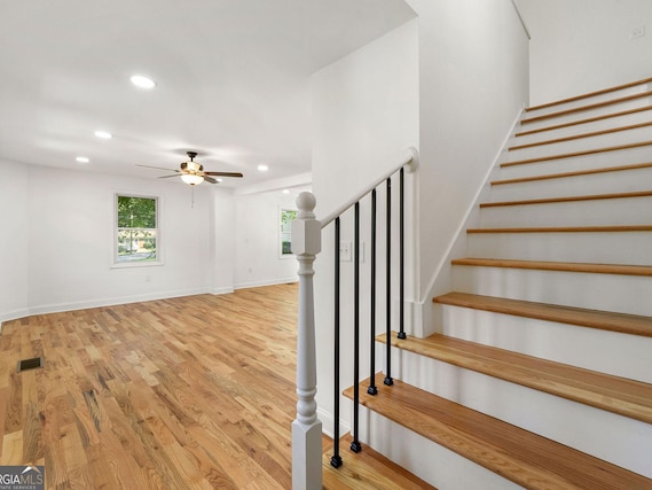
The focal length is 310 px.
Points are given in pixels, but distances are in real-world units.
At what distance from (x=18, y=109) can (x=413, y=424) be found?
4011 millimetres

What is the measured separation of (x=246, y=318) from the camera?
508 centimetres

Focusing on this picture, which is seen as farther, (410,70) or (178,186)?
(178,186)

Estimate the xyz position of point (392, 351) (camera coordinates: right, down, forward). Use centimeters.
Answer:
(32, 51, 150)

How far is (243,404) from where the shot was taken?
246 centimetres

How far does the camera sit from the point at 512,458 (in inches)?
38.1

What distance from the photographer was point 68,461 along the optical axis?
1.86 m

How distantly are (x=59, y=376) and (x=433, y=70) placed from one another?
4019 mm

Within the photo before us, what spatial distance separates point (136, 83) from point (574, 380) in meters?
3.17

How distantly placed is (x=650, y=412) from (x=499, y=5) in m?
3.36

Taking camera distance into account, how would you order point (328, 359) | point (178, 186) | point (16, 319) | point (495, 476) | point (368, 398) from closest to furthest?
point (495, 476) → point (368, 398) → point (328, 359) → point (16, 319) → point (178, 186)

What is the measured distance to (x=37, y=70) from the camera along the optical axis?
2237 mm

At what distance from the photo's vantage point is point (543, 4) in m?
4.67

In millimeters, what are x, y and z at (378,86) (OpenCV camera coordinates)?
(313, -925, 1817)

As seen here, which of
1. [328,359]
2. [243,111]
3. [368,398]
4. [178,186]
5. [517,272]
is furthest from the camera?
[178,186]

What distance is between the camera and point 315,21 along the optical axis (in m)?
1.71

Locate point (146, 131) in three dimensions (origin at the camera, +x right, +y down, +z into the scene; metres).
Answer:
(-1.97, -1.25, 3.53)

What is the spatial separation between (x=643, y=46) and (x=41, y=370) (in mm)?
7836

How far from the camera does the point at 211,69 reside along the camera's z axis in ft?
7.32

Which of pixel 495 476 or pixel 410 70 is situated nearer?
pixel 495 476

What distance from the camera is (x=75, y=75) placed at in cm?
230

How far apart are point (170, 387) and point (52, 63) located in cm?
255

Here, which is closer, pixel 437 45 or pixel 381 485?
pixel 381 485
